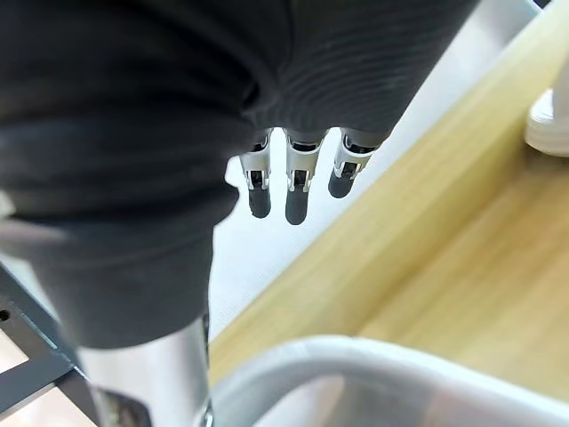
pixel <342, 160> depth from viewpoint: 5.3 inches
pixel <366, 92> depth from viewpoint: 2.5 inches
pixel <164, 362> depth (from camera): 2.3 inches
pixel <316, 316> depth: 7.3 inches
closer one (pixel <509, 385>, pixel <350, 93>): Pixel <350, 93>
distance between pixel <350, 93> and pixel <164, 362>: 3.0 inches
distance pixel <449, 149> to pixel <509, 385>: 5.7 inches
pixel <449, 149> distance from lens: 7.5 inches
